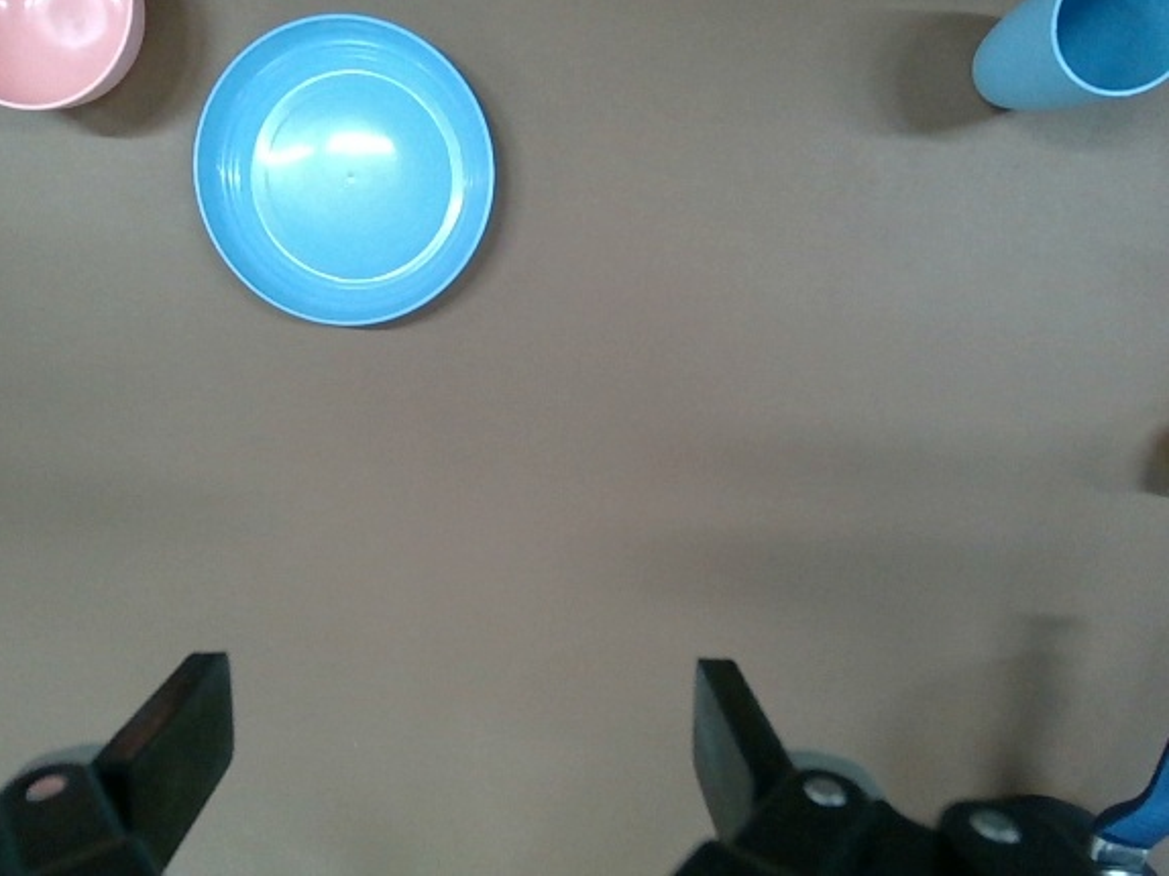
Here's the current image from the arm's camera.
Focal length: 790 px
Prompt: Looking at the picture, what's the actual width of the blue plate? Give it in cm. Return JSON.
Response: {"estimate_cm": 19.8}

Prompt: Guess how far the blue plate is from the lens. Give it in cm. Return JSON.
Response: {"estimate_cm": 52.6}

